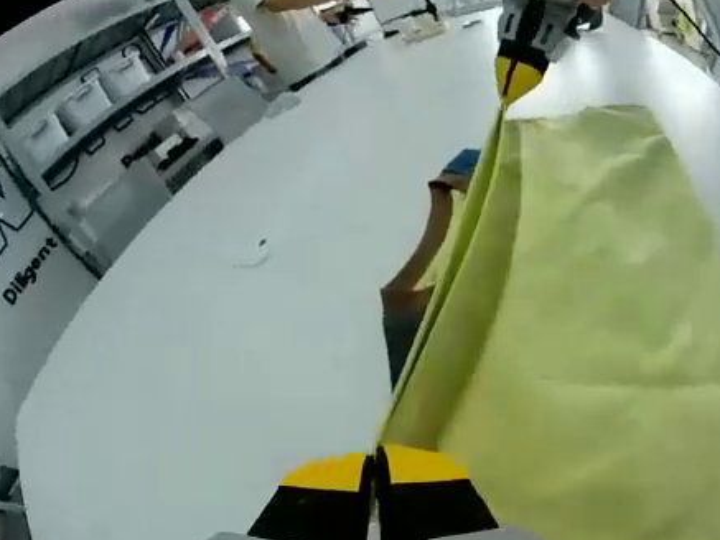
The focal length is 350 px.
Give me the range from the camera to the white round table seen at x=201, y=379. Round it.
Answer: 25 cm.
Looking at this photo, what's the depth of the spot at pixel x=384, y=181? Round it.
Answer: 35 cm.
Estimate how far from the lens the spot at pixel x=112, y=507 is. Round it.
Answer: 18 cm.
